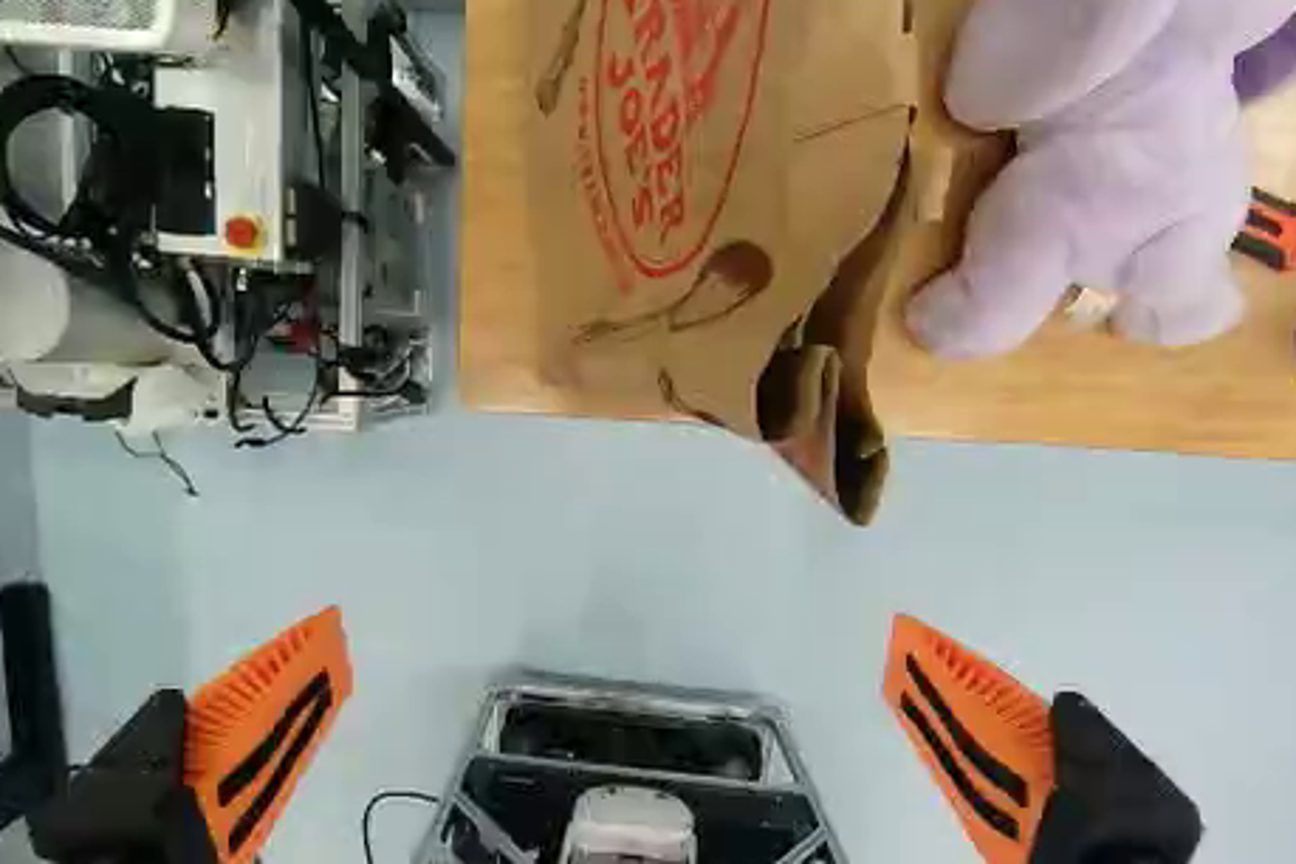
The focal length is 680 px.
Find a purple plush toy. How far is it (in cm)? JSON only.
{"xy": [1113, 63], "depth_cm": 36.8}
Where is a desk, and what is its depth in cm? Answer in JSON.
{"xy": [504, 63], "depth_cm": 49.2}
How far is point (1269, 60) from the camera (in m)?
0.395
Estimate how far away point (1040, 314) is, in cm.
45.5
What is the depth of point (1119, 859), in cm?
10.9
